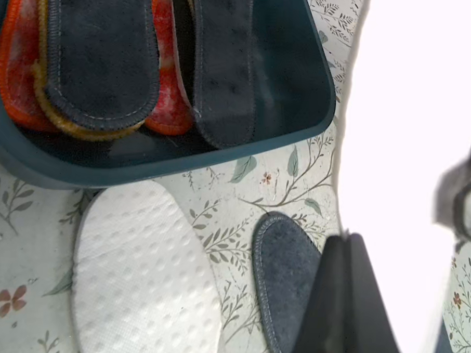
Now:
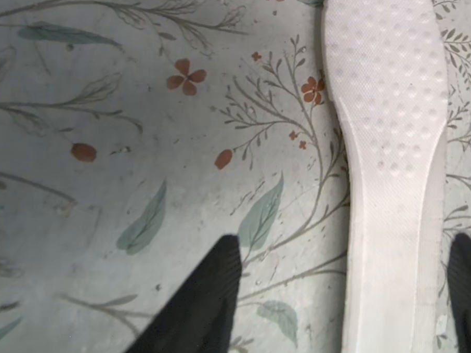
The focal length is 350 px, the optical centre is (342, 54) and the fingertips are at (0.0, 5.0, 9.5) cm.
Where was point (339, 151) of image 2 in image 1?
out of view
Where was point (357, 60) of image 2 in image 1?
[120, 319]
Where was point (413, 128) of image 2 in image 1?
[191, 348]
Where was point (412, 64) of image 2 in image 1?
[180, 288]
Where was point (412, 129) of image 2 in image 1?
[190, 350]
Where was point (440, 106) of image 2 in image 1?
[213, 313]
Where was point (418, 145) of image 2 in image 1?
out of view
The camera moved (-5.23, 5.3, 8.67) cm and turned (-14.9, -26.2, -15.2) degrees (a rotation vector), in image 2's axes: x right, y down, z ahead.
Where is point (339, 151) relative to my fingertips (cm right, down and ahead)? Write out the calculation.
Same point in image 1: out of view, so can't triangulate
Depth ≈ 17.5 cm
Right of the camera ≈ -0.1 cm
Down from the camera ≈ 4.5 cm
Offset = (right, down, depth) − fingertips = (-0.1, 4.5, 17.5) − (0.0, 5.0, 9.5) = (-0.1, -0.5, 8.0) cm
Is that point where the fingertips would close? no
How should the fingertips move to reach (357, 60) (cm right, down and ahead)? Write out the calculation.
Same point in image 1: (120, 319)
Lens distortion: small, but non-square pixels can throw off triangulation
Depth ≈ 17.6 cm
Right of the camera = (x − centre x) × depth ÷ focal length = (357 − 342) × 17.6 ÷ 350 = 0.8 cm
Down from the camera = (y − centre y) × depth ÷ focal length = (60 − 54) × 17.6 ÷ 350 = 0.3 cm
Offset = (right, down, depth) − fingertips = (0.8, 0.3, 17.6) − (0.0, 5.0, 9.5) = (0.8, -4.7, 8.1) cm
Is that point where the fingertips would close? no
